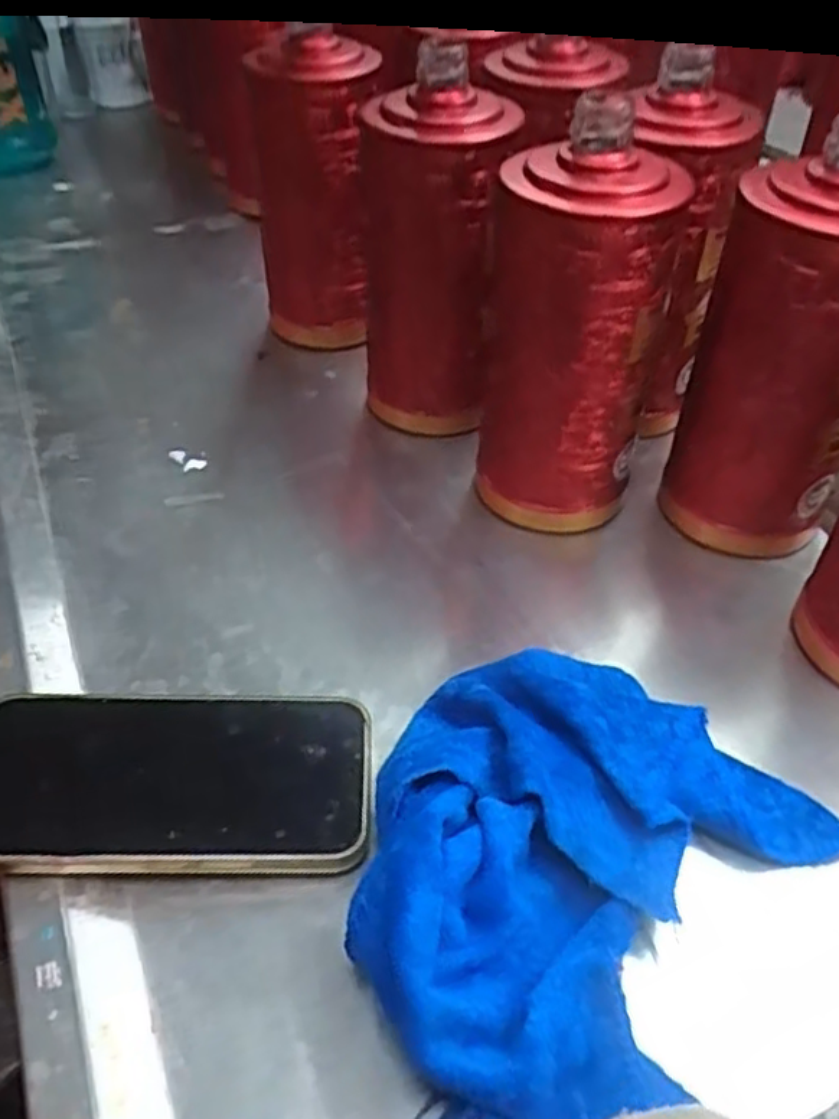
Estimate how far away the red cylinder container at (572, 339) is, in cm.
43.5
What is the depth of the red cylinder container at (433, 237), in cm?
50.6
